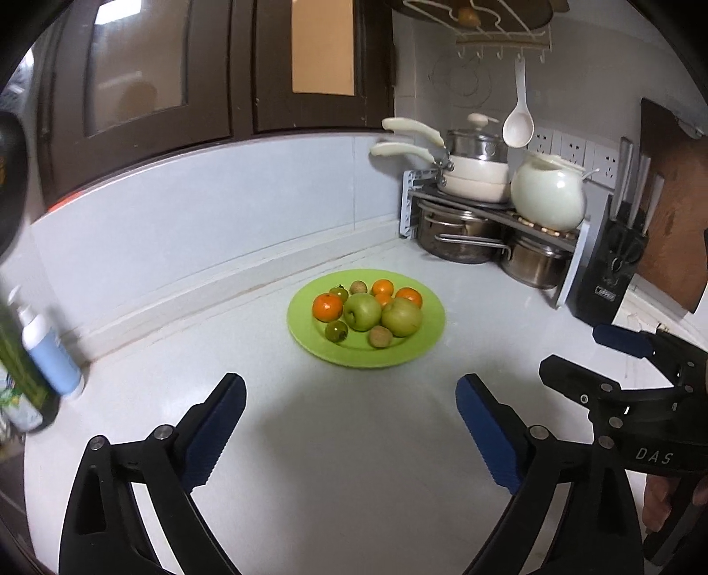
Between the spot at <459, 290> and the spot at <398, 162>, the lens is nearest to the spot at <459, 290>.
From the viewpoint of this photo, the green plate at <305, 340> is 33 centimetres away.
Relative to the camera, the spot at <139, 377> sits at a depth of 28 centimetres.
